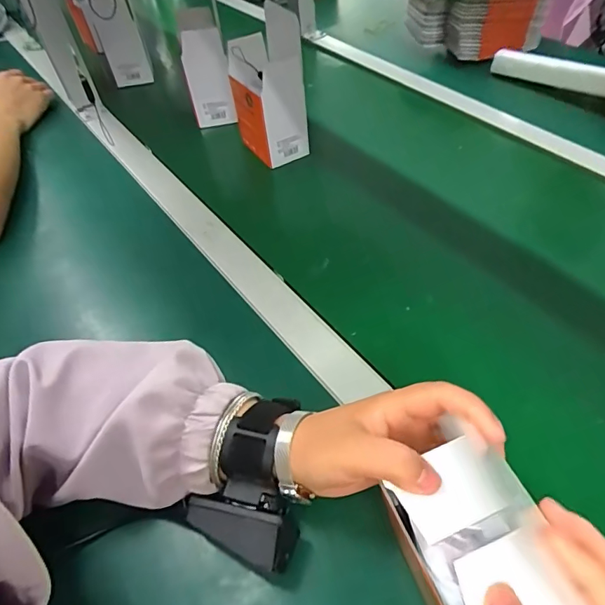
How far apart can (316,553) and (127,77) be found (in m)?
0.79

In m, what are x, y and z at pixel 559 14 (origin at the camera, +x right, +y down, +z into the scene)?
(0.545, -0.611, 0.862)

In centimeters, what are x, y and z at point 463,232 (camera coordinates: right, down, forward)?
(17.7, -7.7, 47.2)

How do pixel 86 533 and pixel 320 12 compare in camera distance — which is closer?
pixel 86 533

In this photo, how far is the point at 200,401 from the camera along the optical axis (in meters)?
0.30

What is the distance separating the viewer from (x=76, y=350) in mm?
329

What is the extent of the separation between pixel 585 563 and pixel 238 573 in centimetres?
21.5

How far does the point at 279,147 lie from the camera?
0.58 meters

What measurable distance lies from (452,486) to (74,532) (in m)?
0.25

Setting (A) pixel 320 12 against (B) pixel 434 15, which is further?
(A) pixel 320 12

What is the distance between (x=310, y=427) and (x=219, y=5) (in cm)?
108.1

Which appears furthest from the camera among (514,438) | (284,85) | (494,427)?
(284,85)

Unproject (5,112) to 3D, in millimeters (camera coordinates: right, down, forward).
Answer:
(-422, -273, 650)

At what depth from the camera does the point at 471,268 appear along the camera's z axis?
1.471ft

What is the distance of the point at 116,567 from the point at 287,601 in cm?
11.6

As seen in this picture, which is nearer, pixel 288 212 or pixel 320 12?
pixel 288 212

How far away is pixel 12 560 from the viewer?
0.744 feet

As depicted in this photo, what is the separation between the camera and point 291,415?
0.966 ft

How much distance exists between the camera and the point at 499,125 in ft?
2.08

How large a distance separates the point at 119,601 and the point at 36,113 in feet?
2.21

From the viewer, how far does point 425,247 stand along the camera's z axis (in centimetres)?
47.4

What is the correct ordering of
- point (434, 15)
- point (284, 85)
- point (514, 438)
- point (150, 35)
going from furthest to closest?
1. point (150, 35)
2. point (434, 15)
3. point (284, 85)
4. point (514, 438)

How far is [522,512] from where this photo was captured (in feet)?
0.72
